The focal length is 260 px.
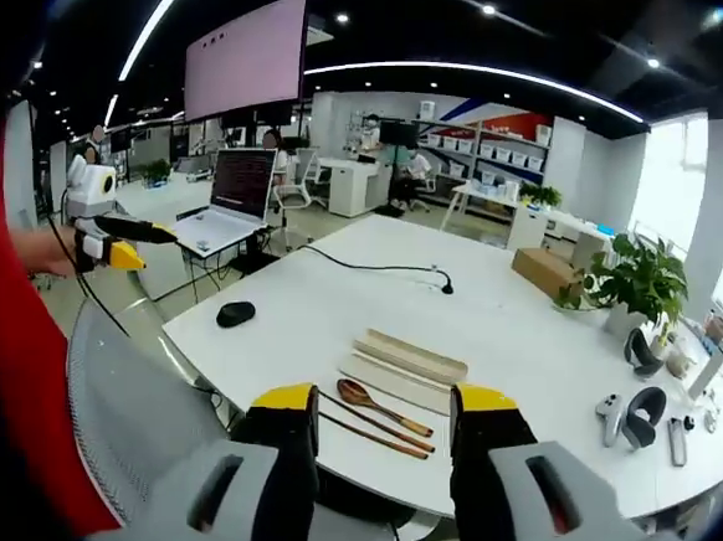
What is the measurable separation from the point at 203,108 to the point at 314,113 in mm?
5914

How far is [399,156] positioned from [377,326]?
436.1cm

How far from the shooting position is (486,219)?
474.0 cm

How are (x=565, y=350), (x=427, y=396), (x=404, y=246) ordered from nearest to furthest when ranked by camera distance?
1. (x=427, y=396)
2. (x=565, y=350)
3. (x=404, y=246)

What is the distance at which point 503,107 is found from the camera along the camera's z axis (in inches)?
172.90

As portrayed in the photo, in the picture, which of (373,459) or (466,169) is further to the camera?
(466,169)

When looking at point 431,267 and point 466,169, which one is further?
point 466,169

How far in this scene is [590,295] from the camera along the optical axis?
24.71 inches

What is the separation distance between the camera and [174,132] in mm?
4061

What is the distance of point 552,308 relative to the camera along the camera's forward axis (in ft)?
2.373

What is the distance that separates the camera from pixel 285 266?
837mm

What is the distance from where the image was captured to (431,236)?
4.009 ft

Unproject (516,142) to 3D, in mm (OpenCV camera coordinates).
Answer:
(3289, -2799, 4470)

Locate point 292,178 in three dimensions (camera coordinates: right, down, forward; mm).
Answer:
(-719, -951, 2540)

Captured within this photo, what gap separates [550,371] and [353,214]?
3914mm

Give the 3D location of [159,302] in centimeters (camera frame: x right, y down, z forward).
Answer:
(-180.4, 27.8, 182.3)

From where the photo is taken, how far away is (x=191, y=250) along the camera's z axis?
25.69 inches

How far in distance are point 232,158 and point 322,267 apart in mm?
538

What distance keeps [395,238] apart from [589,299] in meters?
0.838

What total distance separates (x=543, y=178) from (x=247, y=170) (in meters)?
5.659

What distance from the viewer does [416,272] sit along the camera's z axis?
874 mm

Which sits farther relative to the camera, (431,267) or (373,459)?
(431,267)

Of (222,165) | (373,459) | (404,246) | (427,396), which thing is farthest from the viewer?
(404,246)
